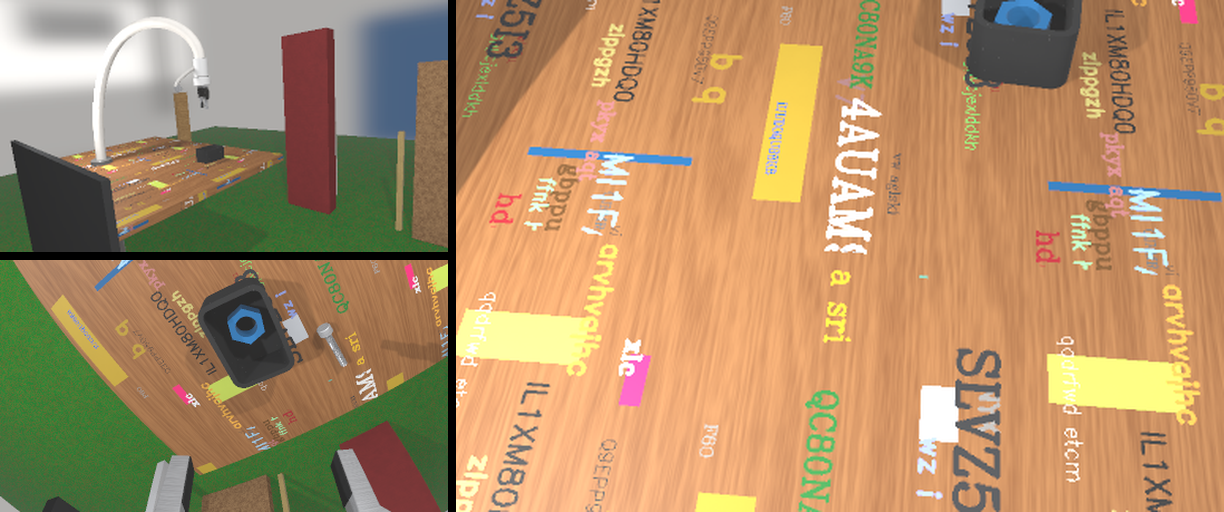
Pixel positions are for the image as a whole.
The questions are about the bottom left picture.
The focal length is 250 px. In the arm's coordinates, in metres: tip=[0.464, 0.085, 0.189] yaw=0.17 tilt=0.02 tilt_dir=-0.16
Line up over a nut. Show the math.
Nut: at (246, 333)
Spot straight below the gripper: (244, 318)
Gap right in the picture ≈ 0.001 m
Gap up in the picture ≈ -0.015 m
Picture right, in the arm's axes = (cos(yaw), sin(yaw)) = (cos(0.17), sin(0.17)) = (0.986, 0.169)
Picture up, in the arm's axes = (-sin(yaw), cos(yaw)) = (-0.169, 0.986)
Move = gap right · picture right + gap up · picture up = 0.001 · (0.986, 0.169) + (-0.015) · (-0.169, 0.986) = (0.004, -0.015) m
New position = tip + move = (0.464, 0.085) + (0.004, -0.015) = (0.468, 0.070) m
Distance to move = √(0.004² + (-0.015)²) = 0.016 m
Lined up to begin with (within 0.02 m)? 0.016 < 0.02, so yes
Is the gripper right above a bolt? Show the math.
Bolt: at (326, 333)
Spot straight below the gripper: (244, 318)
Gap right in the picture ≈ 0.098 m
Gap up in the picture ≈ -0.013 m
Picture right, in the arm's axes = (cos(yaw), sin(yaw)) = (cos(0.17), sin(0.17)) = (0.986, 0.169)
Picture up, in the arm's axes = (-sin(yaw), cos(yaw)) = (-0.169, 0.986)
Move = gap right · picture right + gap up · picture up = 0.098 · (0.986, 0.169) + (-0.013) · (-0.169, 0.986) = (0.099, 0.004) m
New position = tip + move = (0.464, 0.085) + (0.099, 0.004) = (0.563, 0.089) m
Distance to move = √(0.099² + 0.004²) = 0.099 m
Lined up (within 0.02 m)? 0.099 ≥ 0.02, so no
